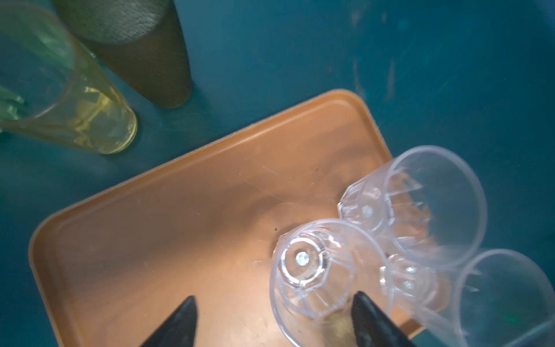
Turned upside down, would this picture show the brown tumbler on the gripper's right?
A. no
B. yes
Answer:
B
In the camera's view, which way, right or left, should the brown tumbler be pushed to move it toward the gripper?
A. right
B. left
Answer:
A
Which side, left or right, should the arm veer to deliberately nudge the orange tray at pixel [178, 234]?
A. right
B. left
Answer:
B
